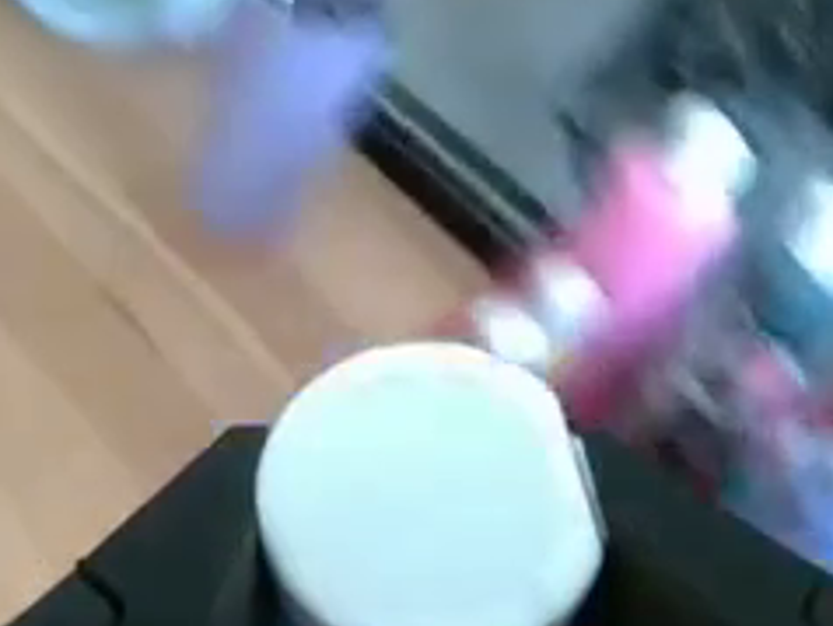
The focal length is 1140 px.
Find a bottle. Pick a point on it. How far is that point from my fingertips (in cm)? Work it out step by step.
Where the fingertips would meet: at (426, 478), depth ≈ 10.9 cm
Bottle: at (652, 236), depth ≈ 44.4 cm
Forward = object depth − fingertip depth = 44.4 − 10.9 = 33.5 cm
Right of the fingertips ≈ 12.1 cm
Down from the fingertips ≈ -3.8 cm
Distance = √(forward² + right² + down²) = √(33.5² + 12.1² + (-3.8)²) = 35.8 cm
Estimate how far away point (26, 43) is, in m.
0.602
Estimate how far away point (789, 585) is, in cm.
7.3
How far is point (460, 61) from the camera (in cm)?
241.0
